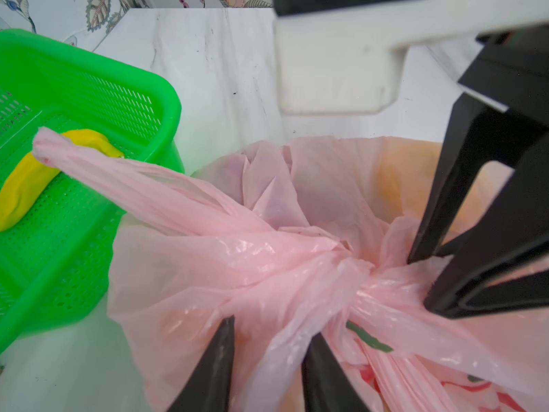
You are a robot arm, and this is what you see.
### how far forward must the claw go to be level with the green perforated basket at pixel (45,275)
about 57 mm

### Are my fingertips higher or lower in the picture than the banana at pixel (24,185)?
lower

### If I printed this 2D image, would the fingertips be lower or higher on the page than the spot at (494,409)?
higher

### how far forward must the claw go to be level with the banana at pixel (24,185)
about 199 mm

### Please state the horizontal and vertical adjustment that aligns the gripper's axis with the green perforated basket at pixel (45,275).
146 mm left, 23 mm down

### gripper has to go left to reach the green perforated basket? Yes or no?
yes

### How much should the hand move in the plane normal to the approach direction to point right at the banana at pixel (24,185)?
290 mm left, 22 mm down

